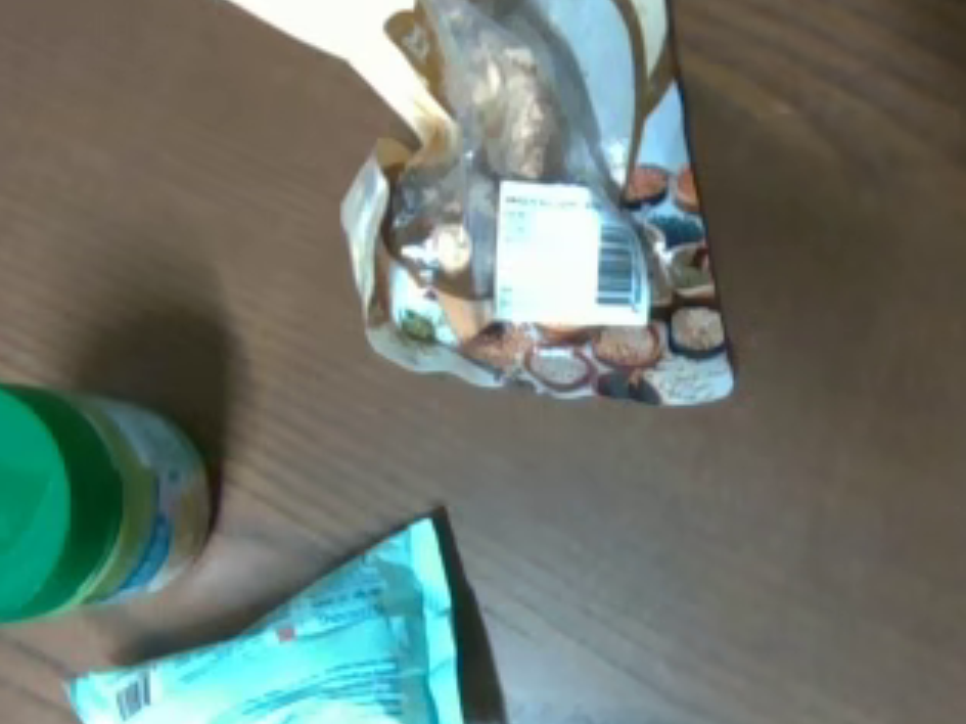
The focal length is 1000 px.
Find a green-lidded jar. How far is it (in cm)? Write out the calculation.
Location: (26, 504)
Opposite edges: (27, 388), (27, 618)
Size in the image = 618 - 388 = 230 px
True size ≈ 6.0 cm
Distance from the camera = focal length × true size / size in the image = 1000 × 6.0 / 230 = 26.1 cm
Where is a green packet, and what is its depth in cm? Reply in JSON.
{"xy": [326, 688], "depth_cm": 28.7}
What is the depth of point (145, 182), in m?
0.344
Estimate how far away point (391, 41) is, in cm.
30.1
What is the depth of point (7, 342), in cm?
34.7
